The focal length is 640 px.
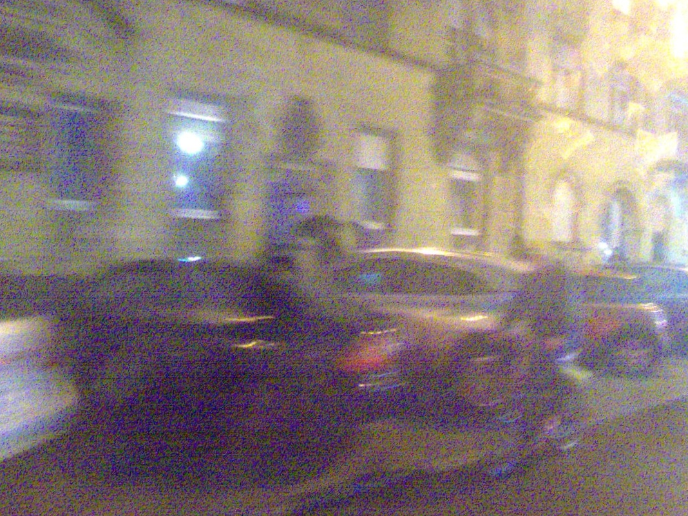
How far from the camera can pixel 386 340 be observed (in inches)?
191

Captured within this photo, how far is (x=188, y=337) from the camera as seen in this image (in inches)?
192

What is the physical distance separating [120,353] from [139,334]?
0.22m

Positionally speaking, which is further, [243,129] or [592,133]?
[592,133]

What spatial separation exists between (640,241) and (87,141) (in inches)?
733

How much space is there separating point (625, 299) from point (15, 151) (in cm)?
896

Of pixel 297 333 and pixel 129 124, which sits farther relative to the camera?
pixel 129 124

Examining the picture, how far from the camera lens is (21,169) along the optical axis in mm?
9110

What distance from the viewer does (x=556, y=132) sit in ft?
60.3

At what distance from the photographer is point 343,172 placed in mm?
13155

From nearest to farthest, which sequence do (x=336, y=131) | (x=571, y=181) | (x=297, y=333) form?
(x=297, y=333), (x=336, y=131), (x=571, y=181)

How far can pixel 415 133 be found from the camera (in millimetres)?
14572

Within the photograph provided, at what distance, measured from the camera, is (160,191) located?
34.5 ft

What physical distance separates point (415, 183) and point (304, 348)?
33.7 feet

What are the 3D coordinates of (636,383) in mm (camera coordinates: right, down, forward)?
(3756, 1556, 8368)

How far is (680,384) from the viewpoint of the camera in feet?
27.7

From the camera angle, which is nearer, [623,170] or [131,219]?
[131,219]

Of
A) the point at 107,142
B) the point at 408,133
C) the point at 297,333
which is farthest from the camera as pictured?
the point at 408,133

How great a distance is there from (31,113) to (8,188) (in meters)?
1.15

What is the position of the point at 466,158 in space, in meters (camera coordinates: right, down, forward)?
(3.02, -2.38, 16.13)

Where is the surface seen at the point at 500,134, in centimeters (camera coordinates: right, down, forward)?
(400, -305, 1660)

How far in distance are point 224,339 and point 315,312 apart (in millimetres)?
760

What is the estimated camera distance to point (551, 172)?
1825cm
